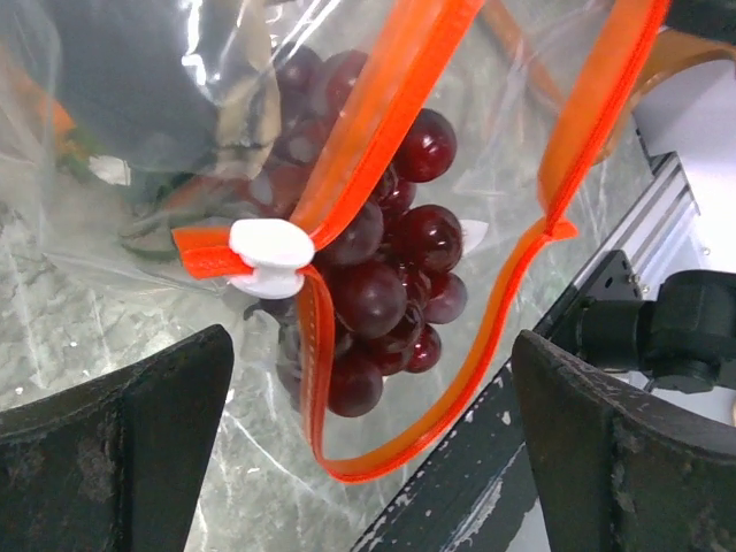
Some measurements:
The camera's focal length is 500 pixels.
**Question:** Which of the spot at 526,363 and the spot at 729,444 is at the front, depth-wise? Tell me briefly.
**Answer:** That would be the spot at 729,444.

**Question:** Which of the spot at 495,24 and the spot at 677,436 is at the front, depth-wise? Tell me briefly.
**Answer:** That would be the spot at 677,436.

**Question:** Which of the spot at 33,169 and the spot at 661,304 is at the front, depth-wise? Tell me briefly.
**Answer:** That would be the spot at 33,169.

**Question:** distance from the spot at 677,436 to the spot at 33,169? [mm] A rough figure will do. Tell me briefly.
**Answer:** roughly 275 millimeters

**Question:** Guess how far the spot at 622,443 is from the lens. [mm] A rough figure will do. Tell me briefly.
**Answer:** About 76 millimeters from the camera.

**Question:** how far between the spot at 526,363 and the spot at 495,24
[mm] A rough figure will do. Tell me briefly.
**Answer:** Approximately 376 millimeters.

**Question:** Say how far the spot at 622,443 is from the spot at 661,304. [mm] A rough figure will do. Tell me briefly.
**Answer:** approx 349 millimeters

